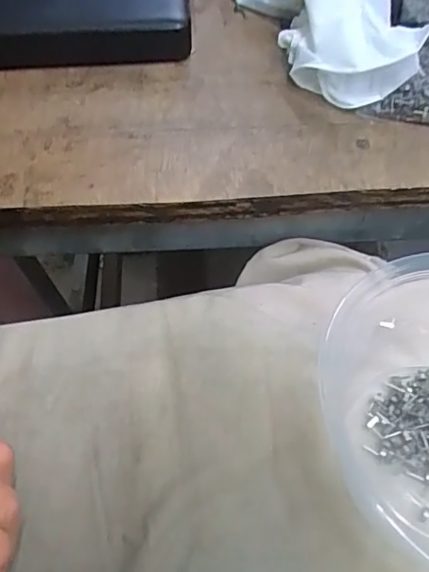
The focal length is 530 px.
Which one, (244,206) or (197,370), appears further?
(244,206)

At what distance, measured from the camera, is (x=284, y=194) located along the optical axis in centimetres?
27.6

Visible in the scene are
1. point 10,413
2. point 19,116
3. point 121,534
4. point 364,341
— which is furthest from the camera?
point 19,116

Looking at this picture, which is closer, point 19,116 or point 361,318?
point 361,318

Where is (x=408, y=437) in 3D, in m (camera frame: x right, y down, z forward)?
(0.084, 0.066, 0.227)

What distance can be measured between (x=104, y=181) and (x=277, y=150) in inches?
3.70

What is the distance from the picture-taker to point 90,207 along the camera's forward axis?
271 millimetres

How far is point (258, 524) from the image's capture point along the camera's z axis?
20.3 cm

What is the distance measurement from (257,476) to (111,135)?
0.196 metres

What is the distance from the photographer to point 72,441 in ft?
0.733

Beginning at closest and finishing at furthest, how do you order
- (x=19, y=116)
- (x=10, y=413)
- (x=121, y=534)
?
(x=121, y=534), (x=10, y=413), (x=19, y=116)

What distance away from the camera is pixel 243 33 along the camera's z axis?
1.201 ft

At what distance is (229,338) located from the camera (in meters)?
0.256

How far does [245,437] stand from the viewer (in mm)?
221

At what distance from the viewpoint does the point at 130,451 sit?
220 millimetres

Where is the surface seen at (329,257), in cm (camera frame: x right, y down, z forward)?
(6.5, -1.6, 30.3)

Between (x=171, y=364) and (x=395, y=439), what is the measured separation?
0.105 meters

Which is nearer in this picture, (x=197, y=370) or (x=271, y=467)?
(x=271, y=467)

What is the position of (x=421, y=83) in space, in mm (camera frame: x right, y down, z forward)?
(110, -107, 295)

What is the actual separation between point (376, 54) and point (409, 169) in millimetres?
65

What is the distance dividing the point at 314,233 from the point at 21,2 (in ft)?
0.738

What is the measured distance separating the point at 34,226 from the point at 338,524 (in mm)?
205

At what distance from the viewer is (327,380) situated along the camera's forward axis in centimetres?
24.4
